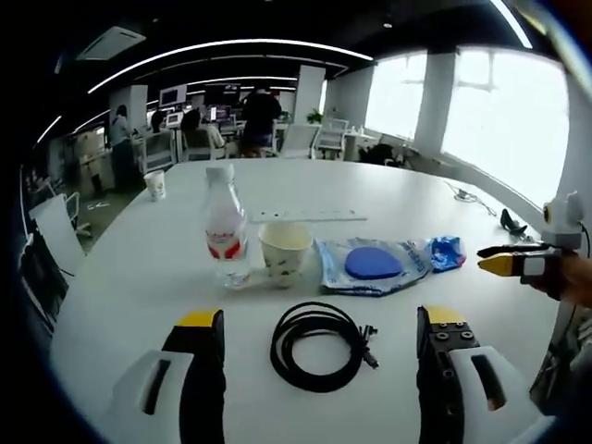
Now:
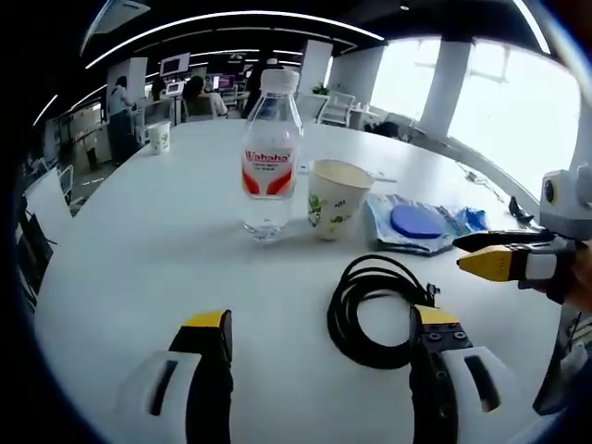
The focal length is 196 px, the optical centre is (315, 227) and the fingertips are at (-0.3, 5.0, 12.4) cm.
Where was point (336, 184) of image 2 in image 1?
[276, 248]
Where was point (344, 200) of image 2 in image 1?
[285, 260]
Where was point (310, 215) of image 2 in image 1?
[266, 268]
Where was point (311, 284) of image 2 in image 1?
[264, 323]
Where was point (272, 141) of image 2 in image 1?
[221, 223]
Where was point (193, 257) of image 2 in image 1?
[182, 299]
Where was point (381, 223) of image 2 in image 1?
[333, 269]
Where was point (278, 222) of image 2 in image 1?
[243, 273]
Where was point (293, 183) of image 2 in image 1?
[245, 248]
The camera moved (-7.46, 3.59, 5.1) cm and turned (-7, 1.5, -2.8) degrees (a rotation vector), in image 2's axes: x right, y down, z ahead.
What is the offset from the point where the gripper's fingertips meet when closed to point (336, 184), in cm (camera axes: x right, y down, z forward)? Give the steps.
Match in image 1: (276, 248)
Lens distortion: small
With the camera's turn undone = (276, 248) rotated by (7, -1.5, 2.8) degrees = (270, 222)
Disparity in x = 270 − 336 = -66 px
Pixels from centre = 270 − 315 = -45 px
Depth = (focal length × move right − pixels from centre × move ahead) ÷ disparity = (196 × (-7.46) − (-45) × 5.1) ÷ (-66) = (-1462.16 − (-229.5)) ÷ (-66) = -1232.66 ÷ (-66) = 18.7 cm
Right of the camera = (x − centre x) × depth ÷ focal length = (336 − 315) × 18.7 ÷ 196 = 2.0 cm
Down from the camera = (y − centre y) × depth ÷ focal length = (184 − 227) × 18.7 ÷ 196 = -4.1 cm
Offset = (right, down, depth) − fingertips = (2.0, -4.1, 18.7) − (-0.3, 5.0, 12.4) = (2.3, -9.1, 6.3) cm
Between the fingers? no
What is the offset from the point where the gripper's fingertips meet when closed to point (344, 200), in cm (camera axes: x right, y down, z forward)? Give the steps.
Match in image 1: (285, 260)
Lens distortion: small
With the camera's turn undone = (285, 260) rotated by (7, -1.5, 2.8) degrees = (279, 234)
Disparity in x = 279 − 344 = -65 px
Pixels from centre = 279 − 315 = -36 px
Depth = (focal length × move right − pixels from centre × move ahead) ÷ disparity = (196 × (-7.46) − (-36) × 5.1) ÷ (-65) = (-1462.16 − (-183.6)) ÷ (-65) = -1278.56 ÷ (-65) = 19.7 cm
Right of the camera = (x − centre x) × depth ÷ focal length = (344 − 315) × 19.7 ÷ 196 = 2.9 cm
Down from the camera = (y − centre y) × depth ÷ focal length = (200 − 227) × 19.7 ÷ 196 = -2.7 cm
Offset = (right, down, depth) − fingertips = (2.9, -2.7, 19.7) − (-0.3, 5.0, 12.4) = (3.2, -7.7, 7.3) cm
Between the fingers? no
